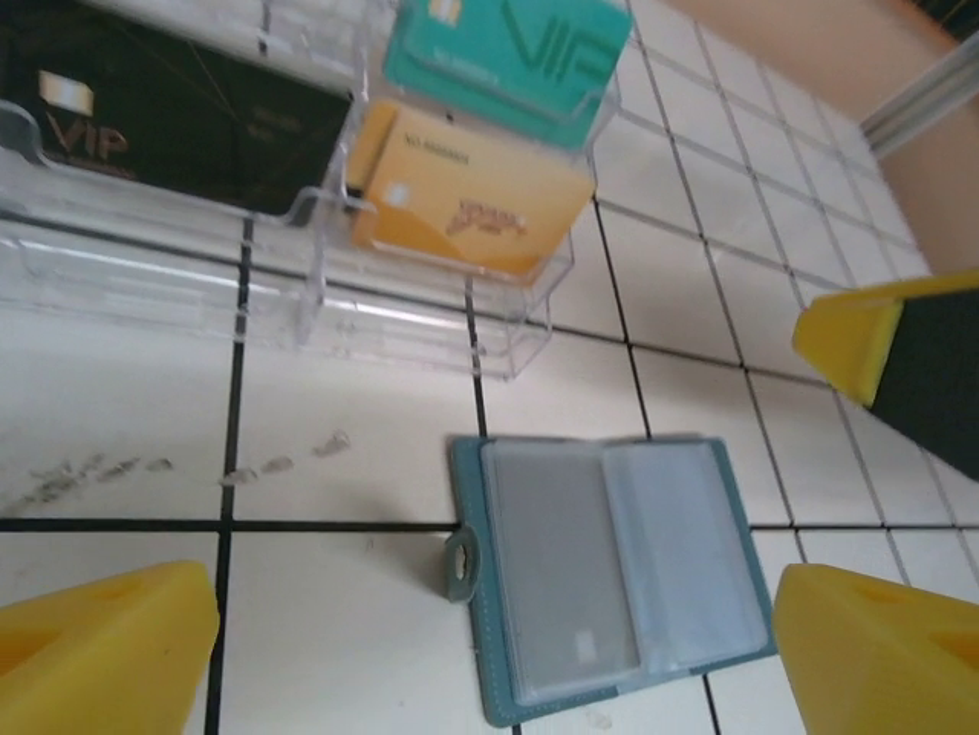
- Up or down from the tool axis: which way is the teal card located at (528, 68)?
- Shift up.
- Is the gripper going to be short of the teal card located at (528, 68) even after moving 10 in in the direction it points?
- No
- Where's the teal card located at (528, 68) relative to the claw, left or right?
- Hmm, right.
